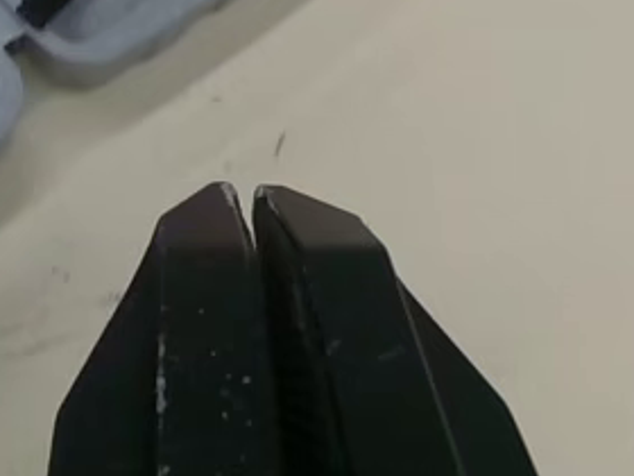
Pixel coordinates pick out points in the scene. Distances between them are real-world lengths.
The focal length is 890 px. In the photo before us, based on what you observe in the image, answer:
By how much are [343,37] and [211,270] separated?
7.52 inches

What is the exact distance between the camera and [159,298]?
0.07m

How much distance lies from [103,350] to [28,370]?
0.14m

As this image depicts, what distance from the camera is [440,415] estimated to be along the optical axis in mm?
67

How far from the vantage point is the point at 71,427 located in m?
0.06

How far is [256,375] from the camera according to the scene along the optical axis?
0.214 ft

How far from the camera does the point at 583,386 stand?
241 mm

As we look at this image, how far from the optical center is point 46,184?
0.690 feet

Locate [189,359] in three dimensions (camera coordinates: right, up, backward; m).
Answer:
(-0.009, -0.009, -0.066)

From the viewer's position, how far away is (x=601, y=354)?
0.25 m

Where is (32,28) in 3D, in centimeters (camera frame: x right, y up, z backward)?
(-6.9, 5.0, -20.4)

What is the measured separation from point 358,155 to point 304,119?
0.057ft

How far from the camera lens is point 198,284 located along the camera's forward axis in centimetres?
7.1

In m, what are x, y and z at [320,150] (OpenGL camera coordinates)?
(0.000, 0.023, -0.238)

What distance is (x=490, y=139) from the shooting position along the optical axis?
25.6 centimetres

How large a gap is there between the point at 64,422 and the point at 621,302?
213 millimetres
